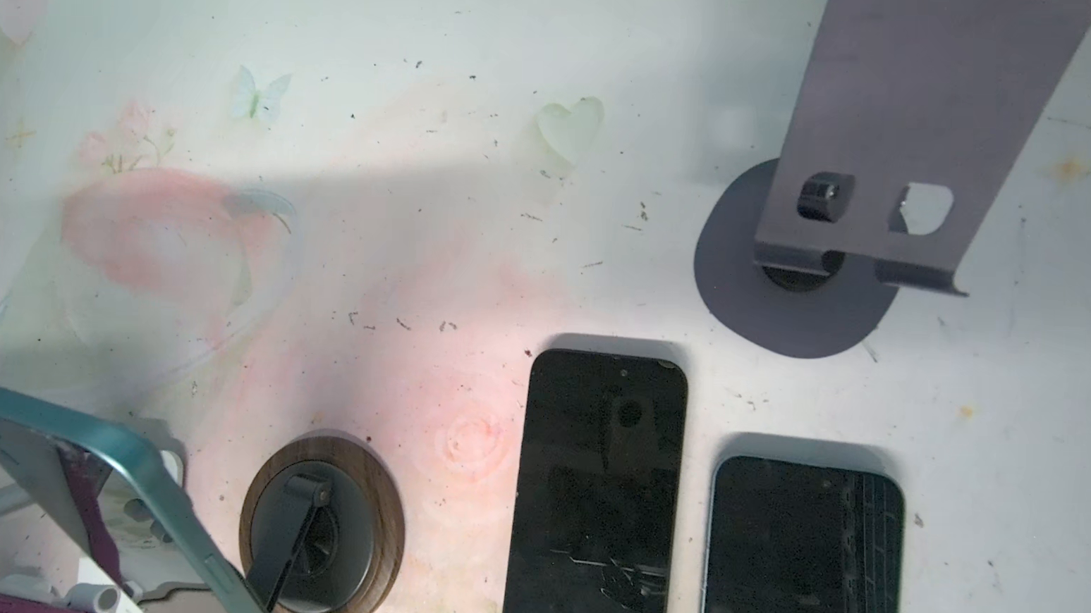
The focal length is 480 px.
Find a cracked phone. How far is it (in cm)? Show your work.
Position in the image: (586, 587)
Edge pixels: (512, 526), (670, 542)
Size in pixels = √((670 - 512)² + (542 - 526)²) = 159 px
True size ≈ 7.1 cm
Depth = focal length · true size / size in pixels = 480 · 7.1 / 159 = 21.4 cm
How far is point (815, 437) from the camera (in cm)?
20.8
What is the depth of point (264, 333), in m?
0.28
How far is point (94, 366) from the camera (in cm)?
30.4
